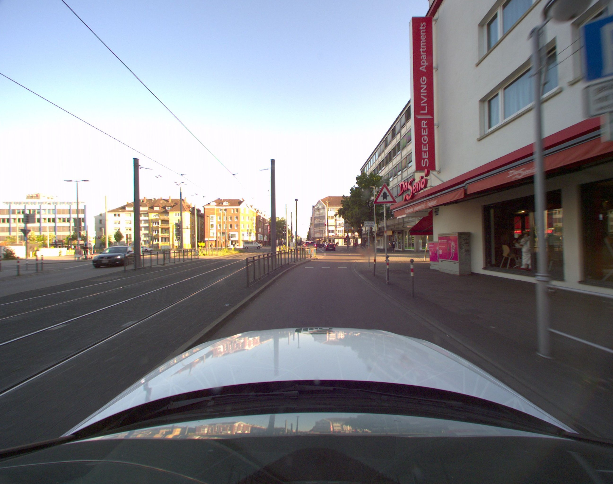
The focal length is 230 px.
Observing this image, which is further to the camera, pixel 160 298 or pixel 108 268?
pixel 108 268

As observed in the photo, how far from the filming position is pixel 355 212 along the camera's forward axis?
31.3m

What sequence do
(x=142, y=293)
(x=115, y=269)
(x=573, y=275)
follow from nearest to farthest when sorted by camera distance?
1. (x=573, y=275)
2. (x=142, y=293)
3. (x=115, y=269)

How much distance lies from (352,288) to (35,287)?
474 inches

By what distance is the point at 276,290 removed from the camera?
745 cm

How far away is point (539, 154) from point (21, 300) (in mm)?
11909

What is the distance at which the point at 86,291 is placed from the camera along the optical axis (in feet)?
24.5

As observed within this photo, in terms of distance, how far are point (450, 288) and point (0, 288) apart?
16.2 m

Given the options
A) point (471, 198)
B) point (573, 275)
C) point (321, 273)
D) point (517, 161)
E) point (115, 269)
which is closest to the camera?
point (517, 161)

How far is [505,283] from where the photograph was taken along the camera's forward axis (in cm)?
733

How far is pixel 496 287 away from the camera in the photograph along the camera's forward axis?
22.5 ft

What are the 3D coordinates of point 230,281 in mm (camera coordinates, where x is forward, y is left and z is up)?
(9022, 3156, -1574)

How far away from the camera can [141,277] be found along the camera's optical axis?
10.6 meters

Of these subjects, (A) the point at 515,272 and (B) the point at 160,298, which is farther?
(A) the point at 515,272

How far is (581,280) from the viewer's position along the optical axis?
5.60 meters

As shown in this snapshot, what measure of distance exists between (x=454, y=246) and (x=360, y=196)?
2665 centimetres

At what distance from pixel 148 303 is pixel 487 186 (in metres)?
8.40

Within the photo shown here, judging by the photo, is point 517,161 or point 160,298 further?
point 160,298

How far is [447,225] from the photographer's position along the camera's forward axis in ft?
35.5

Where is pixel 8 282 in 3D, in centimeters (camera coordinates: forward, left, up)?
(1046, 1379, -188)

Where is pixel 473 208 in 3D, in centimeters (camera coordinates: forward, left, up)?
(911, -647, 128)

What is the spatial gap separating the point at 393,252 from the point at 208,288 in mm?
28112

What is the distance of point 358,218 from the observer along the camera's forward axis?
32.1 metres
